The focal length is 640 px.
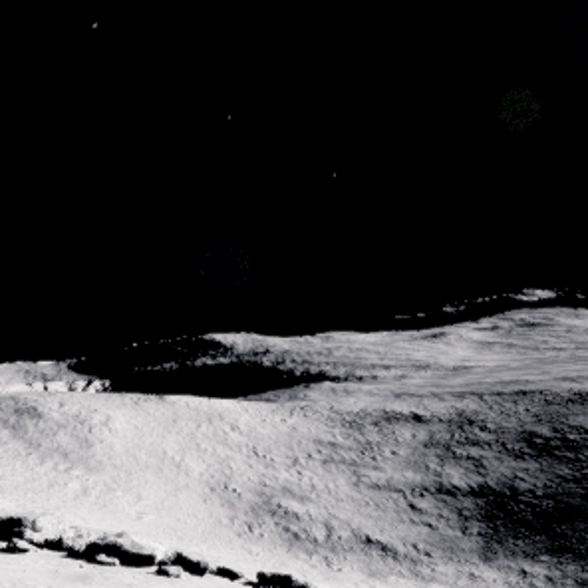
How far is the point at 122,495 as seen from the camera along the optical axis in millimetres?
57277

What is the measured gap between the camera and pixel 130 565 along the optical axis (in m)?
14.2

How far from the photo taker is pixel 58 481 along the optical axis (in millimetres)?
56421

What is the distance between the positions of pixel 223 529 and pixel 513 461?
32.4m

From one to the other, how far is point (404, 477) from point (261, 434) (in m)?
21.3

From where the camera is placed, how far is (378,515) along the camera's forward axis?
60.5m

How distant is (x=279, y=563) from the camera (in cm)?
4943

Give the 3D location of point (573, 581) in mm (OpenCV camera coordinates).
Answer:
(19230, 19029, 44597)

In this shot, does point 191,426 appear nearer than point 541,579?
No

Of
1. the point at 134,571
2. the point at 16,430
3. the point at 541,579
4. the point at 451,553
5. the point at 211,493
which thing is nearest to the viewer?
the point at 134,571

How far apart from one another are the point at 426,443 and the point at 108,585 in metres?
73.4

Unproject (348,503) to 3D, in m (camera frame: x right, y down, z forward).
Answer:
(5.78, 18.69, 62.97)

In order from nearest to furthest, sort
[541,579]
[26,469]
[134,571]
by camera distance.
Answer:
1. [134,571]
2. [541,579]
3. [26,469]

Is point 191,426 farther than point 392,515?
Yes

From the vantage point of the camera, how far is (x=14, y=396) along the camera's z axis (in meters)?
81.8

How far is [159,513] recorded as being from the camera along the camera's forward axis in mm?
55403

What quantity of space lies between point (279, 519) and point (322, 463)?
16021 mm

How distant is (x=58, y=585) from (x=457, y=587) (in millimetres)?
41728

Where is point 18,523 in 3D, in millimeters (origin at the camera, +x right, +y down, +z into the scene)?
(-5223, 4332, 14743)

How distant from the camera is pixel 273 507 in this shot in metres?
61.1

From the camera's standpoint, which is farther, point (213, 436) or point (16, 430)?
point (213, 436)

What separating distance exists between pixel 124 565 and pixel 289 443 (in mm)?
68341

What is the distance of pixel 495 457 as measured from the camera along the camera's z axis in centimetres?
7217
